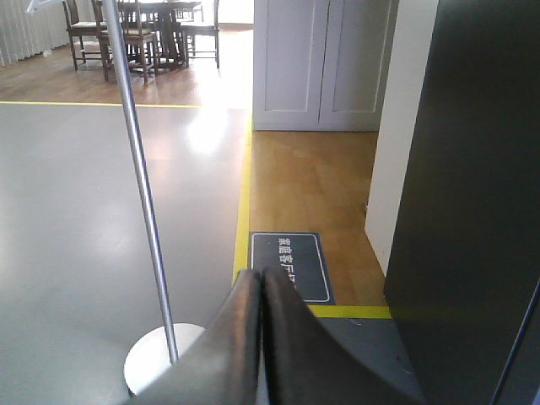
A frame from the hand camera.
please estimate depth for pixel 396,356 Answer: around 1.26 m
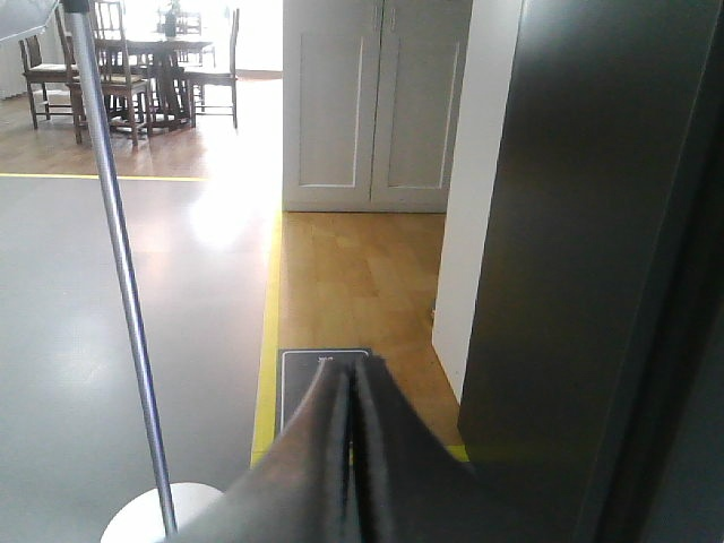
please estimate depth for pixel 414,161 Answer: around 3.12 m
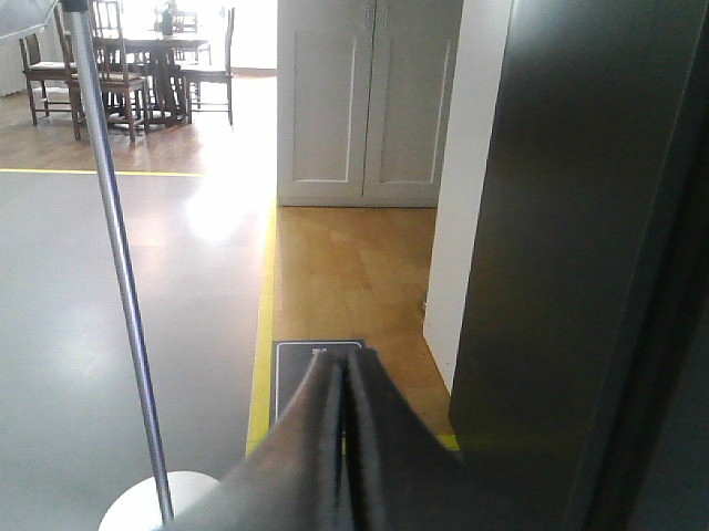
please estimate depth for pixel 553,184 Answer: around 0.90 m
